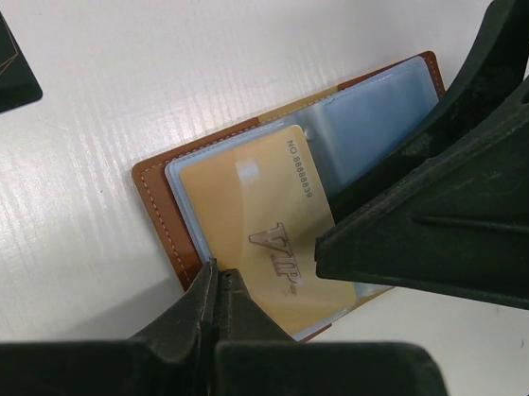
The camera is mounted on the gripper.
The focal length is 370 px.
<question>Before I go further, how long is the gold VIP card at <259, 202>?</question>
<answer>around 3.3 in</answer>
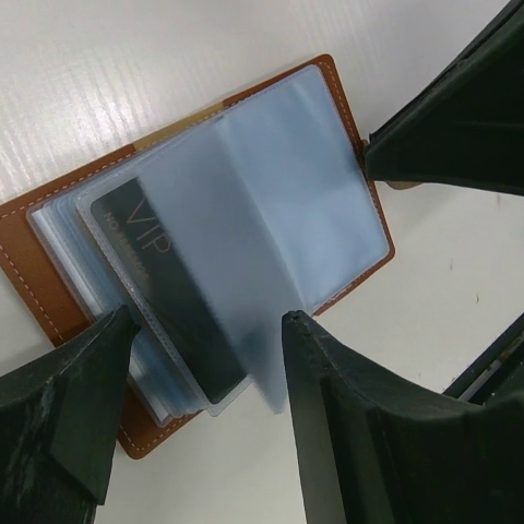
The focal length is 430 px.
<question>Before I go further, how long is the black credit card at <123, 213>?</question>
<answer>around 3.3 in</answer>
